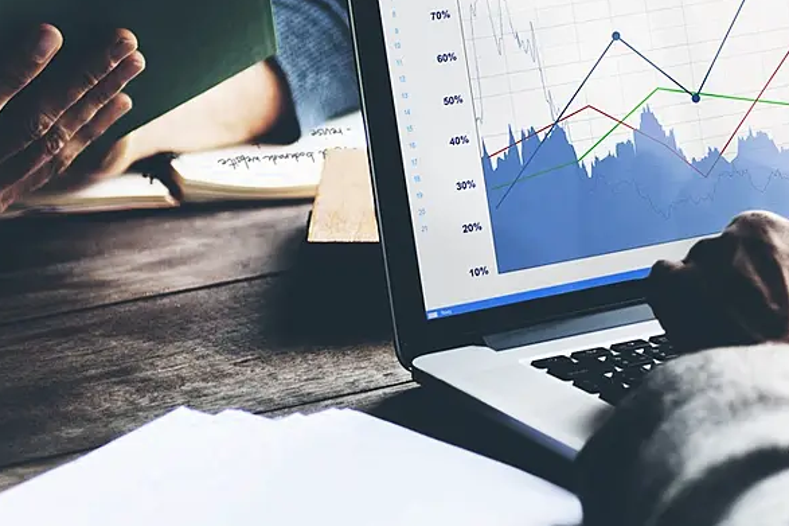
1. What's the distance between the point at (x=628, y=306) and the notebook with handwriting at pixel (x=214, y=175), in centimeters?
around 37.0 centimeters
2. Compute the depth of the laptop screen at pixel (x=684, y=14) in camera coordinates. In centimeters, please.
around 87.7 centimeters
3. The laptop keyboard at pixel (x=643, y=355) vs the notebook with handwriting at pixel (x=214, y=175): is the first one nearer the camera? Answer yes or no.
yes
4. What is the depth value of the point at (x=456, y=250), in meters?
around 0.837 meters
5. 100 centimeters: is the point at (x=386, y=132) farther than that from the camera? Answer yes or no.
no
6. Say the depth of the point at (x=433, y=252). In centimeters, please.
around 83.4 centimeters
